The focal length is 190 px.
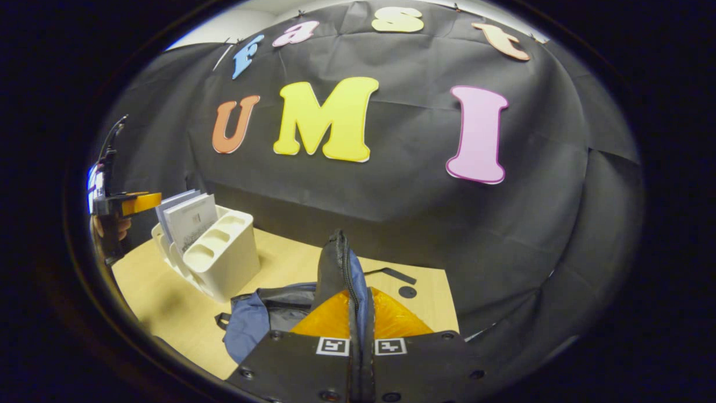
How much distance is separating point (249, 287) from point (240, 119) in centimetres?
75.4

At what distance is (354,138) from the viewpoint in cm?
51.7

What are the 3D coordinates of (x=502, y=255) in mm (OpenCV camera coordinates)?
(448, 176, 442)

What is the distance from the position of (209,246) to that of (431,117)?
0.681 m

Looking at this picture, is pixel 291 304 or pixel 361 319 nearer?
pixel 361 319

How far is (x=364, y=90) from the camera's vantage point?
47.4 centimetres

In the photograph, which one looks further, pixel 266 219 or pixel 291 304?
pixel 266 219

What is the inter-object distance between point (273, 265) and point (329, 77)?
717mm

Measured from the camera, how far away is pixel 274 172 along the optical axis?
2.083 ft

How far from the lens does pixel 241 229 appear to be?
0.410 m

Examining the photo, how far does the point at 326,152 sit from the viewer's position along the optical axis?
55.7 centimetres

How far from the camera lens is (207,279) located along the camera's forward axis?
28.3 cm

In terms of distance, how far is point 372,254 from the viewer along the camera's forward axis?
623mm

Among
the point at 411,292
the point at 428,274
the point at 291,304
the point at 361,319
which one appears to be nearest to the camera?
the point at 361,319

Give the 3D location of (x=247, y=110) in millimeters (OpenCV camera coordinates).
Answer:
(-466, -457, 630)

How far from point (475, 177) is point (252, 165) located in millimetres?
757

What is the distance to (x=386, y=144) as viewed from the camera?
49.1cm

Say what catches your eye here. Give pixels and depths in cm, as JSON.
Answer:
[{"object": "black strap", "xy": [392, 274], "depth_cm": 56.4}, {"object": "schoolbag", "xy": [263, 315], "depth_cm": 31.1}]
